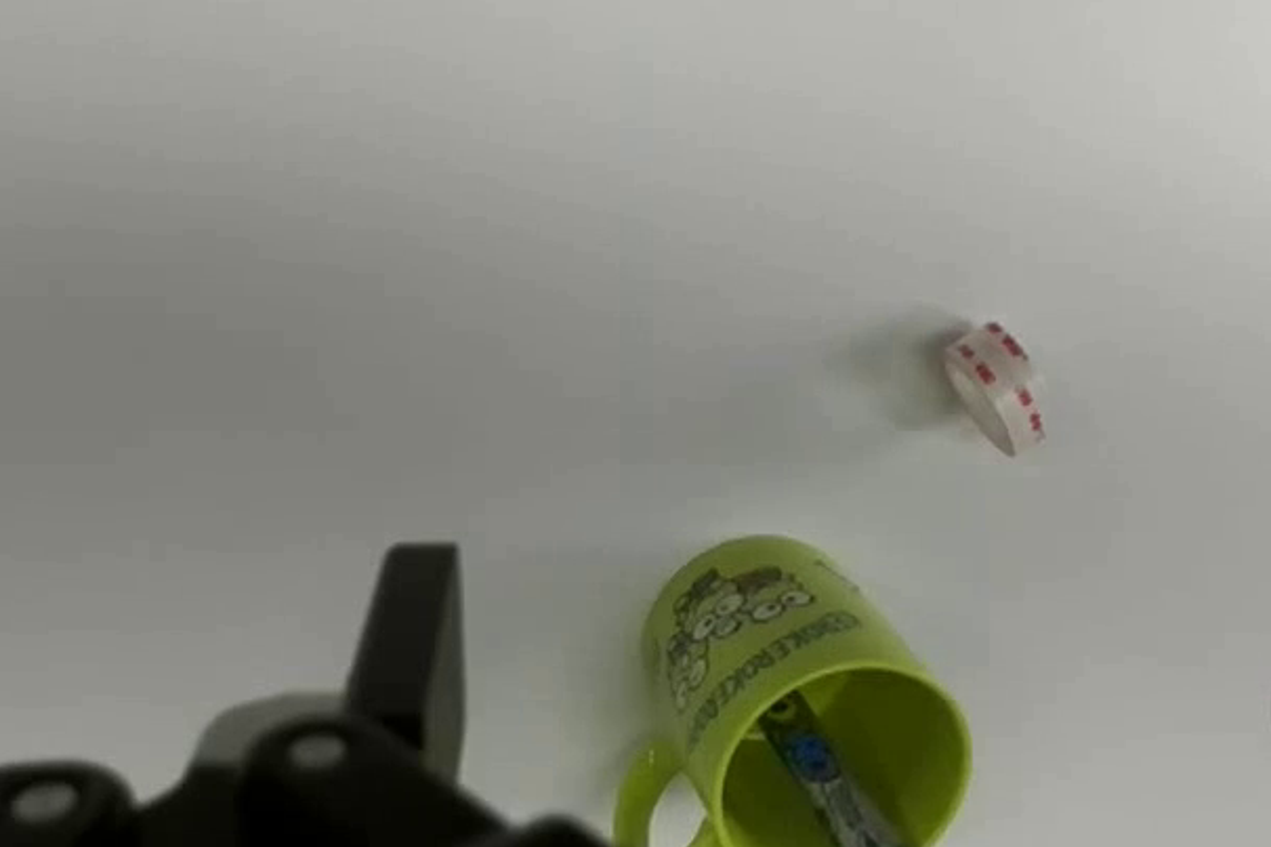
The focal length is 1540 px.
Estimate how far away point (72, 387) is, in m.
0.479
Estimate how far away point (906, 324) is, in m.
0.532
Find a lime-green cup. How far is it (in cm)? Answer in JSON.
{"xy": [759, 631], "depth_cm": 49.4}
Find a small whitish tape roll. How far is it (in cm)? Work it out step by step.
Location: (992, 368)
Edges: (967, 333), (1033, 443)
Size in pixels = √((1033 - 967)² + (443 - 333)²) = 128 px
Actual size ≈ 4.3 cm
Depth = focal length · actual size / size in pixels = 1540 · 4.3 / 128 = 51.7 cm
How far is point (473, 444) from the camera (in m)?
0.514
